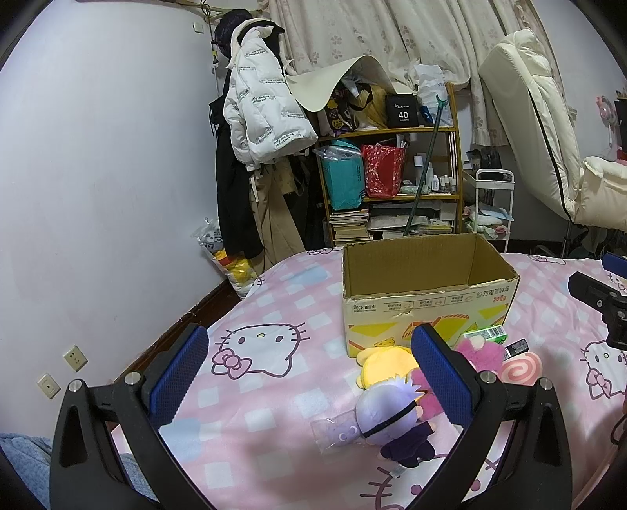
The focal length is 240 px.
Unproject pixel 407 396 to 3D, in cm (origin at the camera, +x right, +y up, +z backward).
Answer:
(9.7, -14.0, -19.7)

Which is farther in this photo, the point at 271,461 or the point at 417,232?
the point at 417,232

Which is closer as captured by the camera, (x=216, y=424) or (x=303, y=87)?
(x=216, y=424)

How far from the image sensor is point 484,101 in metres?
0.801

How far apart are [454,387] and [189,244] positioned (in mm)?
1261

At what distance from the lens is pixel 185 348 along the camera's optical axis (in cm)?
8.3

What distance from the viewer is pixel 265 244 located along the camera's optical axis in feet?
4.020

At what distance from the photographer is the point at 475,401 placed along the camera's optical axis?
0.168 feet

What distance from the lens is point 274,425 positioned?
0.789ft

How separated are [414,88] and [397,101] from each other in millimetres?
224

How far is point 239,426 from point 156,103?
1318 millimetres

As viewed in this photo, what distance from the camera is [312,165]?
4.183 ft

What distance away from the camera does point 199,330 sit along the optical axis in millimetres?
96

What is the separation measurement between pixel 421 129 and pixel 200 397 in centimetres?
118.9

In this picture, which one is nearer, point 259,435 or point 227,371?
point 259,435

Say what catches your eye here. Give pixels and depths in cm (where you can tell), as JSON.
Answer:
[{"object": "open cardboard box", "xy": [426, 297], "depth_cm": 24.9}, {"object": "plain pale wall", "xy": [98, 156]}, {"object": "cluttered wooden shelf", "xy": [392, 168], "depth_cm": 102.5}, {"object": "white puffer jacket", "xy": [262, 117], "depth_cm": 77.7}, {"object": "purple-haired plush doll", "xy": [386, 411], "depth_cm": 18.8}]

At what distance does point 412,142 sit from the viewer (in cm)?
116.9

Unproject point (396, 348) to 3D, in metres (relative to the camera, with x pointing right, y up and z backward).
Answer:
(0.107, -0.116, -0.274)
